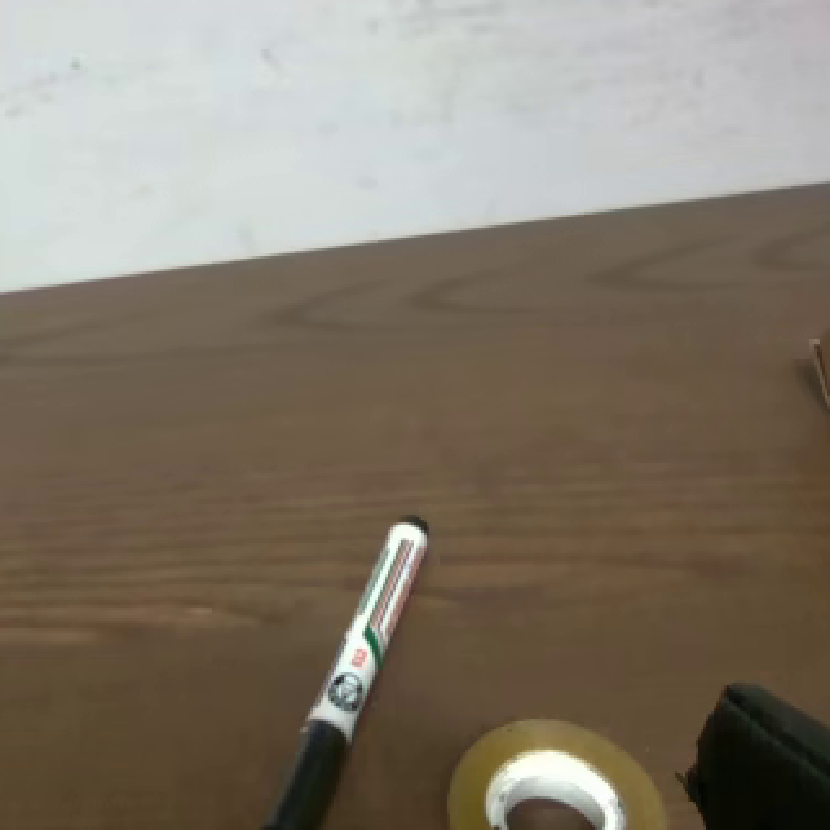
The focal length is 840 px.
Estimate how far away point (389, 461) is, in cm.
38.8
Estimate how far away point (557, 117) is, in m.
0.549
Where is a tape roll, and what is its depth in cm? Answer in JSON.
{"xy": [539, 764], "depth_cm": 23.2}
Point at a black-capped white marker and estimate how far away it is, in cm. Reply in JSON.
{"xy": [332, 720], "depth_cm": 26.0}
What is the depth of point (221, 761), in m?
0.270
